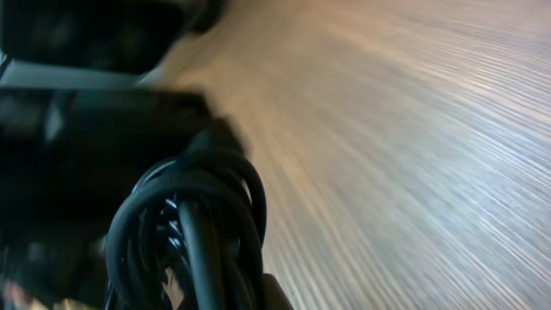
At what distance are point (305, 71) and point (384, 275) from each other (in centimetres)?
29.5

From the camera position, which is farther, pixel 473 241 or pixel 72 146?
pixel 473 241

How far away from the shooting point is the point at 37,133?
0.363ft

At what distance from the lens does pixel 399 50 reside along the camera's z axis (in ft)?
1.291

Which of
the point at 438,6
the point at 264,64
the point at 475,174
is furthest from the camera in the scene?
the point at 264,64

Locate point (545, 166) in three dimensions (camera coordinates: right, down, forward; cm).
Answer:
(15.9, 0.7, 24.1)

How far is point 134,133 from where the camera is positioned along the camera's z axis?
0.123 m

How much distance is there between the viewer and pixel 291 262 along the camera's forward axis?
328 millimetres

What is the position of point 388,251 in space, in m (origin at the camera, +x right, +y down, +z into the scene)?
(0.078, 0.067, 0.276)

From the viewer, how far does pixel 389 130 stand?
339 mm

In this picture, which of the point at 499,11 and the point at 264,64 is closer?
the point at 499,11

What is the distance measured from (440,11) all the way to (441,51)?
0.196 feet

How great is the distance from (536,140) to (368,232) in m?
0.122

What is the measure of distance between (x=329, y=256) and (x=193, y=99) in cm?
20.2

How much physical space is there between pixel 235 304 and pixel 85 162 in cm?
7.8

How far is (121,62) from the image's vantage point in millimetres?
113

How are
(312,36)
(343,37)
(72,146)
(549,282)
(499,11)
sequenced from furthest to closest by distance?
(312,36) > (343,37) > (499,11) > (549,282) > (72,146)

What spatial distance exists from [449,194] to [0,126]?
259mm

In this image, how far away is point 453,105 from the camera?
1.017 ft

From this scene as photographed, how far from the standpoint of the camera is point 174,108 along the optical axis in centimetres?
13.6

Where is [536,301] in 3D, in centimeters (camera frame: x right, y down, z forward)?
(13.1, 7.4, 20.6)

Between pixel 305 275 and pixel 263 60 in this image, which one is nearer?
pixel 305 275

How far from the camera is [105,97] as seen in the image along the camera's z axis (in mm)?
122
